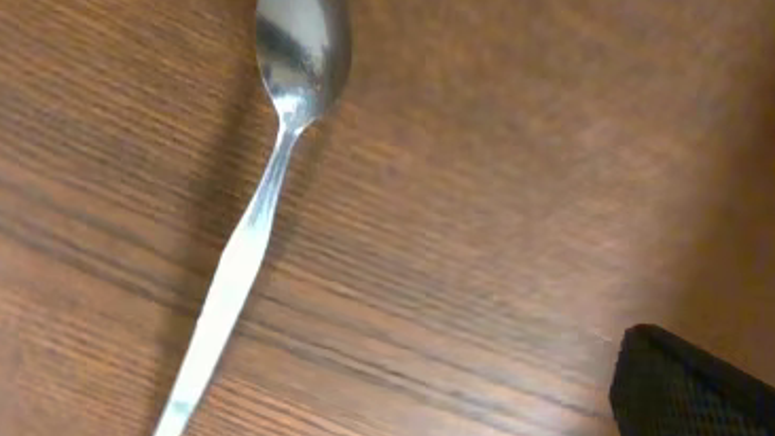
Under 0.037 m from my fingertips to the spoon at column 299, row 58? (Y/N) Answer: N.
